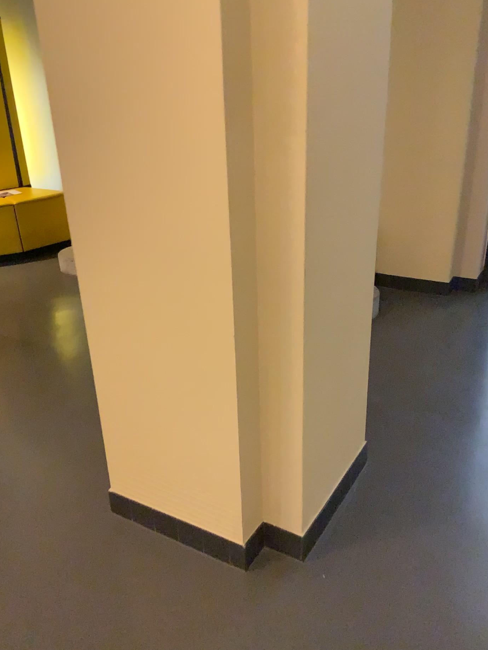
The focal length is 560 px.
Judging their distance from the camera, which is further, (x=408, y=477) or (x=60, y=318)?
(x=60, y=318)

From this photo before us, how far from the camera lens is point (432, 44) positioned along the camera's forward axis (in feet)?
10.7

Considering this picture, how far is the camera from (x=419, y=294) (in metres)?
3.84

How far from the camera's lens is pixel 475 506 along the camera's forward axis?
1.96m

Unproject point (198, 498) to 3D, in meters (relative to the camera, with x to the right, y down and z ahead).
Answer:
(-0.14, 0.53, 1.74)

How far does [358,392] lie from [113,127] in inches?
46.4

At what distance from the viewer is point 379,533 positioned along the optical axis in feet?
6.12

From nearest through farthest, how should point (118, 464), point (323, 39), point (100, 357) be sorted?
point (323, 39)
point (100, 357)
point (118, 464)

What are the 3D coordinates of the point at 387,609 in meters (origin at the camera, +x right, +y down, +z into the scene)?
(0.41, 0.81, 1.61)

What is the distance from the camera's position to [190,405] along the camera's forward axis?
1.61 metres

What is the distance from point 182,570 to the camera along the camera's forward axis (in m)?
1.75

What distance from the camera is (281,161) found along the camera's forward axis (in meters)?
1.32

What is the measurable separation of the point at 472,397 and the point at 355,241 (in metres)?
1.31

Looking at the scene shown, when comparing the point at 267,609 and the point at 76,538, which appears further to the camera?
the point at 76,538

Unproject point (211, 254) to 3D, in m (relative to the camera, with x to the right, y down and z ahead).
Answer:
(-0.08, -0.17, 1.37)

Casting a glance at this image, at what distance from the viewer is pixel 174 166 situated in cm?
134

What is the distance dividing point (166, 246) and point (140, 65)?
424 millimetres

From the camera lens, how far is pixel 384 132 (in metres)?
3.52

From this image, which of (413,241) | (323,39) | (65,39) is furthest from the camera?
(413,241)

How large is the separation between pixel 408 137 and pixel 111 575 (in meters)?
2.97

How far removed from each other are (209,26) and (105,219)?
0.57m

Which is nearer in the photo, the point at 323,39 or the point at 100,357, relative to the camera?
the point at 323,39

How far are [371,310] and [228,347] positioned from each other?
0.90 meters
